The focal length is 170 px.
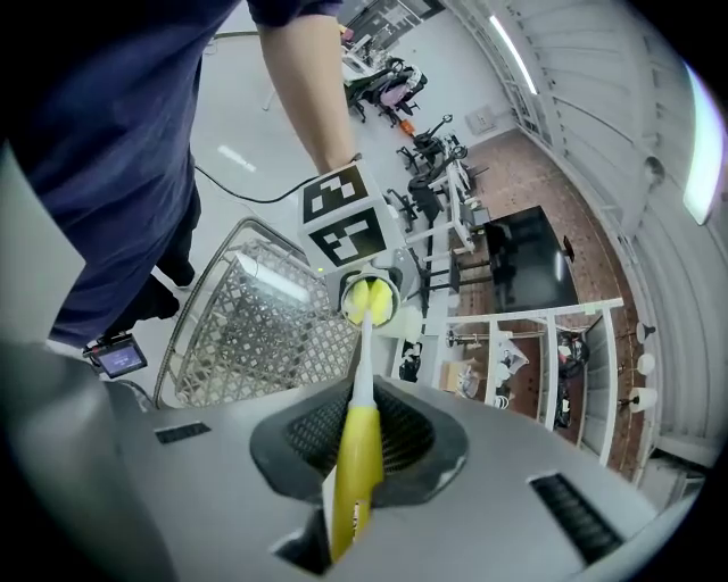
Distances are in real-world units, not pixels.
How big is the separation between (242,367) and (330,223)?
0.496 metres

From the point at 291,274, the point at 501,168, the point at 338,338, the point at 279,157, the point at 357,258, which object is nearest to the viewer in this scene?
the point at 357,258

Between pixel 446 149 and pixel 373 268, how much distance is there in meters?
3.616

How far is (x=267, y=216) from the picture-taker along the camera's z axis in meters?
1.227

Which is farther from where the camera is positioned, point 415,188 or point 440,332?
point 415,188

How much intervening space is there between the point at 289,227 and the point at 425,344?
6.165 feet

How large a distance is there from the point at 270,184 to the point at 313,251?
1.631 meters

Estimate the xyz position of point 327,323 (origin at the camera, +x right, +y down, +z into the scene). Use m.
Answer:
(-0.136, 0.113, 0.599)

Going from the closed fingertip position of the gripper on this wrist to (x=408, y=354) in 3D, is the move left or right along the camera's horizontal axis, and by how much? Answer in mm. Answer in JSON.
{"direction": "right", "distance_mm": 427}

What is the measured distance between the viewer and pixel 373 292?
8.32 inches

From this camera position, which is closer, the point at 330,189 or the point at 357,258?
the point at 330,189

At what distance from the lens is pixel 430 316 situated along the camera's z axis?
84.46 inches

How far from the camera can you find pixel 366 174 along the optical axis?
4.50 inches

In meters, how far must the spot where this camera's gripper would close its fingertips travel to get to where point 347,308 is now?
0.122

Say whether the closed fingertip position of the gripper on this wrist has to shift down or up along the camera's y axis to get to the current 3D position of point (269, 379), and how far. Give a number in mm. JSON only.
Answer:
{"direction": "down", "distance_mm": 205}

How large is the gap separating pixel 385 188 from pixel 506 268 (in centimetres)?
176.7

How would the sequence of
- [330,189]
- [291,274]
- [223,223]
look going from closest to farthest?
1. [330,189]
2. [291,274]
3. [223,223]

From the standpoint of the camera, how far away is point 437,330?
189.6 centimetres

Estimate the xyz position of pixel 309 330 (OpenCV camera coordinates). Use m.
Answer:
(-0.185, 0.129, 0.554)

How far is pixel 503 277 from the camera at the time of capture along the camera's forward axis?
1327 mm

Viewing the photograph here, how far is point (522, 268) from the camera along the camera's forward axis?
1.212 meters

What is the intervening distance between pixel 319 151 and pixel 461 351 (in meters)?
1.847

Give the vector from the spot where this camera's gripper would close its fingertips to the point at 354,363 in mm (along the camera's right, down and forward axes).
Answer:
(-35, 224, 532)

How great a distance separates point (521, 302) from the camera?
1.129 metres

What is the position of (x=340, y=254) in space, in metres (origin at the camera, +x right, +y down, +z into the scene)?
(-0.020, -0.031, 0.140)

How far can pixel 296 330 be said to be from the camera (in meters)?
0.524

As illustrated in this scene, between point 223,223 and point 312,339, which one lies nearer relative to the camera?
point 312,339
